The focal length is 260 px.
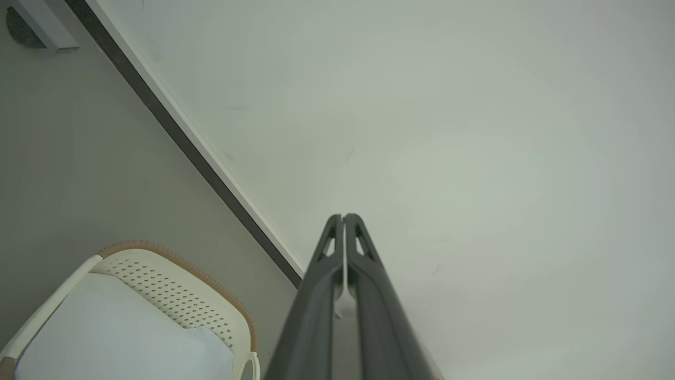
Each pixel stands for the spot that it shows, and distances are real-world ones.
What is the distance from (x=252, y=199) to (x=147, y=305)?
13.60 inches

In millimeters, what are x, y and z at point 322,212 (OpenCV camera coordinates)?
(-38, 30, 679)

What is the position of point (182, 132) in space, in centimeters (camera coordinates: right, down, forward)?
(-36.7, -16.5, 60.0)

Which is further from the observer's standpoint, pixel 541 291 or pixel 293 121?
pixel 541 291

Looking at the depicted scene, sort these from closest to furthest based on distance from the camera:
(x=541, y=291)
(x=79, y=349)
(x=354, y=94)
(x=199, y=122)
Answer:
(x=79, y=349) → (x=354, y=94) → (x=199, y=122) → (x=541, y=291)

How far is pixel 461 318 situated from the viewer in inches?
32.60

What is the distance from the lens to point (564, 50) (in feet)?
1.40

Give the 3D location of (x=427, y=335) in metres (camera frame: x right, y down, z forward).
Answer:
(0.318, 0.476, 0.898)

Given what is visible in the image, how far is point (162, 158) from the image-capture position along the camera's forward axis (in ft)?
1.88

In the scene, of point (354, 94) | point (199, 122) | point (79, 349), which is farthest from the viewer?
point (199, 122)

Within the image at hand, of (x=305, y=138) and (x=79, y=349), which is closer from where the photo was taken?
(x=79, y=349)

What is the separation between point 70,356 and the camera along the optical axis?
0.28 meters

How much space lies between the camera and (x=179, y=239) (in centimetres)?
54.8

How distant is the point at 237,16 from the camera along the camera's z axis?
1.532 feet

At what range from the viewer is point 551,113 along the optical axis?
48.3 cm

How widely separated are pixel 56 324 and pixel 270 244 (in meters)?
0.49

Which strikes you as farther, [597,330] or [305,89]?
[597,330]

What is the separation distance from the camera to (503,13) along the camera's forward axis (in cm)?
41.5

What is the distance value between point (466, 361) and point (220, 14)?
1288mm

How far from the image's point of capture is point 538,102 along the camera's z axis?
478mm

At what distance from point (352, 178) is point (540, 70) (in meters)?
0.42

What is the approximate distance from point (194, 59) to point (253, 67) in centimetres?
12.6

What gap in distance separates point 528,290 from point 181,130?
3.356 feet
